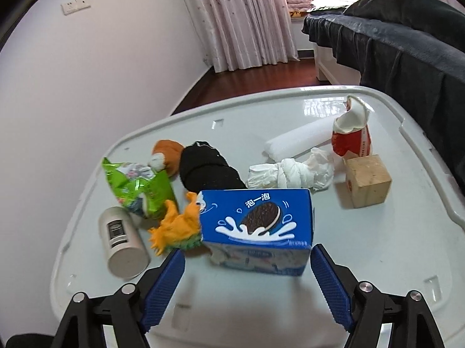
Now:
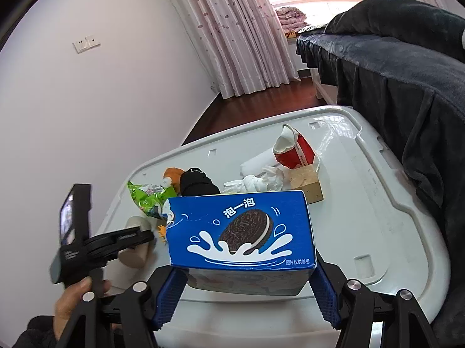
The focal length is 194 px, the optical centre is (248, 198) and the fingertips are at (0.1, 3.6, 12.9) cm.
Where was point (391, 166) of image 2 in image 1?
[444, 170]
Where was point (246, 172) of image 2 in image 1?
[275, 153]
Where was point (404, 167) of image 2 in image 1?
[456, 174]
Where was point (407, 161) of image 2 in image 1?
out of view
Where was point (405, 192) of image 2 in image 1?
[459, 202]
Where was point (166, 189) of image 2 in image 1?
[157, 172]
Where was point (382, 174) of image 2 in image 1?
[438, 178]
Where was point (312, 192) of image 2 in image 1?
[378, 192]
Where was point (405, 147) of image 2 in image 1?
out of view
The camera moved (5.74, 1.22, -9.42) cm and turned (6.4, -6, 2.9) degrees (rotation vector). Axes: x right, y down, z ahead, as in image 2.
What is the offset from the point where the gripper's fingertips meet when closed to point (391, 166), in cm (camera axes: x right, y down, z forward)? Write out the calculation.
In image 1: (444, 170)
Lens distortion: too large to triangulate
Depth by eye ~ 22.0 cm
Right of the camera ~ 20.7 cm
Down from the camera ~ -4.6 cm
Offset = (right, down, depth) - fingertips = (20.7, -4.6, 22.0) - (0.1, 3.6, 12.9) = (20.6, -8.2, 9.1) cm
Between the fingers? no
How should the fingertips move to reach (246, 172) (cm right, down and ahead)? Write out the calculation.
In image 1: (275, 153)
Lens distortion: small
Corrected for the turn = (275, 153) rotated by (-6.4, 6, -2.9) degrees = (294, 173)
Disparity in x = 294 - 246 = 48 px
Pixels from centre = 294 - 248 = 46 px
Depth = (focal length * move right - pixels from centre * move ahead) / disparity = (194 * 5.74 - 46 * (-9.42)) / 48 = (1113.56 - (-433.32)) / 48 = 1546.88 / 48 = 32.2 cm
Right of the camera ~ -0.2 cm
Down from the camera ~ -4.4 cm
Offset = (right, down, depth) - fingertips = (-0.2, -4.4, 32.2) - (0.1, 3.6, 12.9) = (-0.3, -8.0, 19.3) cm
Between the fingers? no
